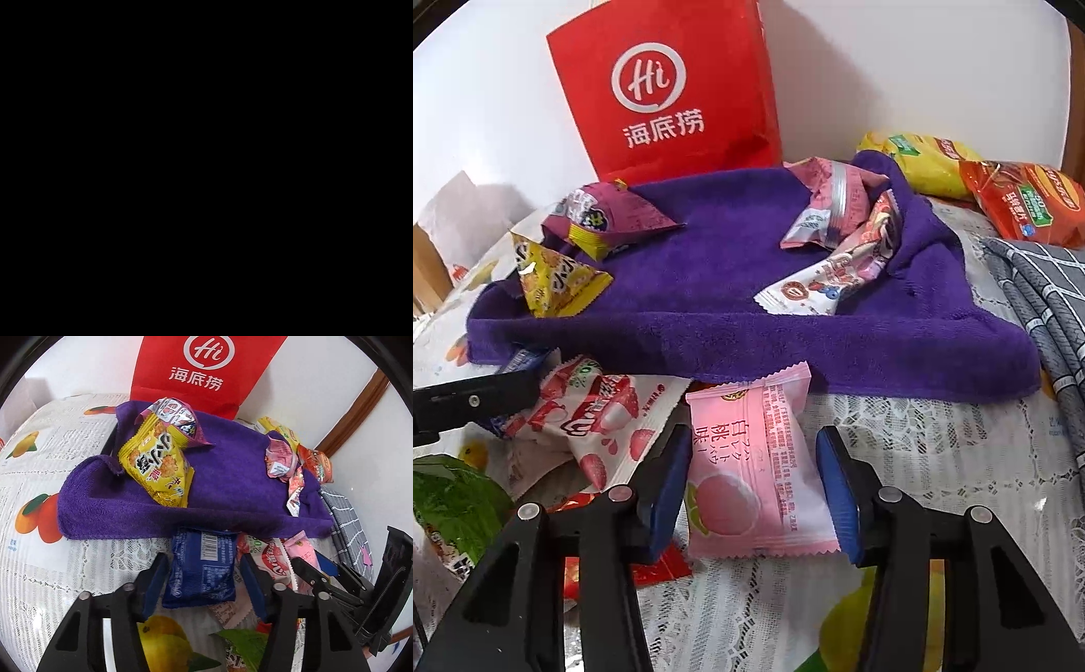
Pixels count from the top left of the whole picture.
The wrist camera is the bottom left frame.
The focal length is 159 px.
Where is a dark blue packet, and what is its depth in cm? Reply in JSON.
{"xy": [201, 568], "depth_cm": 10.3}
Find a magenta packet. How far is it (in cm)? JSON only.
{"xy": [178, 419], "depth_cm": 15.0}
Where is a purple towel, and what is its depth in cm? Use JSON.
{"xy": [227, 480], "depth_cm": 20.1}
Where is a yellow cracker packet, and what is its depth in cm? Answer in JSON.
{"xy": [157, 468], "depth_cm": 12.0}
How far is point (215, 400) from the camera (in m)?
0.249
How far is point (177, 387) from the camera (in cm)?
21.4
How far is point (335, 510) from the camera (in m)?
0.251
